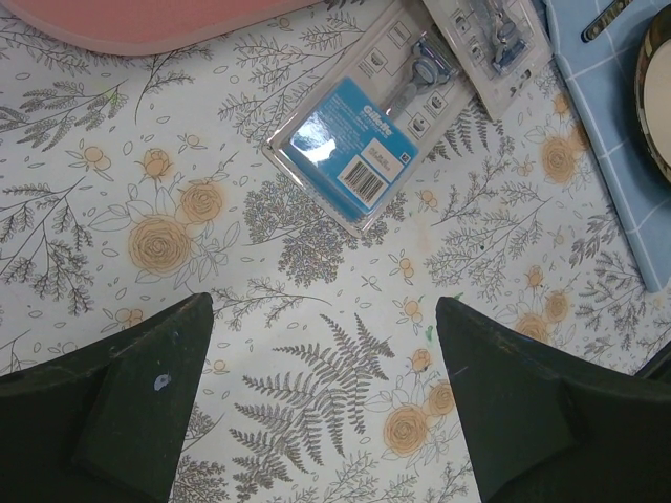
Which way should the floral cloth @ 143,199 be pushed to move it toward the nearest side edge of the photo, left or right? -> left
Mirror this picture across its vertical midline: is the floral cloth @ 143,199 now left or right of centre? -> right
